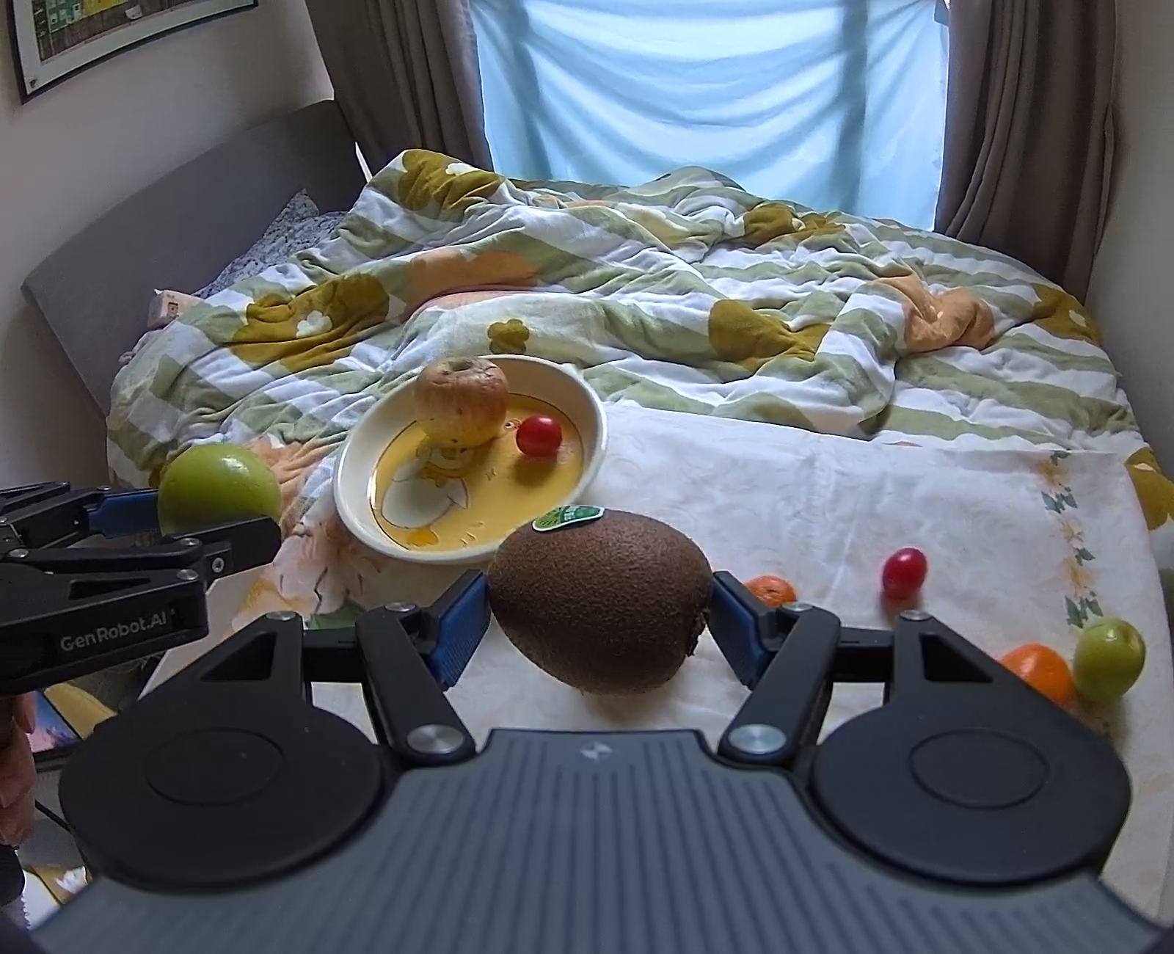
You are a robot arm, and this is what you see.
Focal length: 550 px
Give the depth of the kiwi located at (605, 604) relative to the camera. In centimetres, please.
11 centimetres
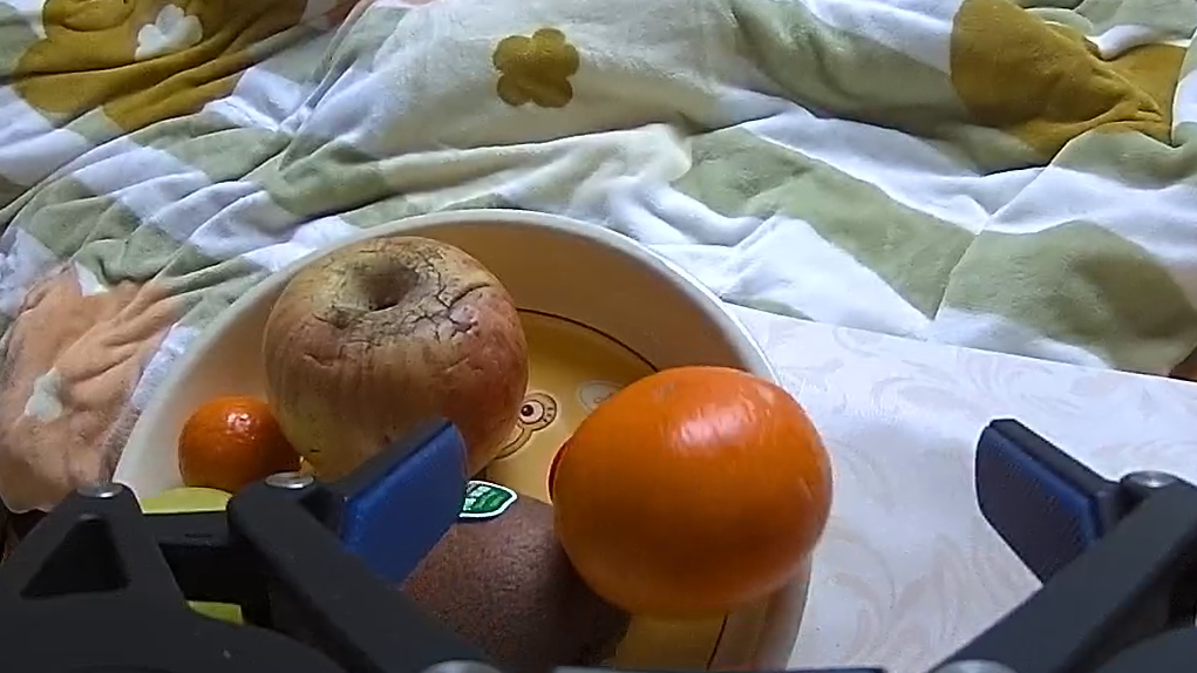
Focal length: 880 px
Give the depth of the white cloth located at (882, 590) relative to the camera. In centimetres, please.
21 centimetres
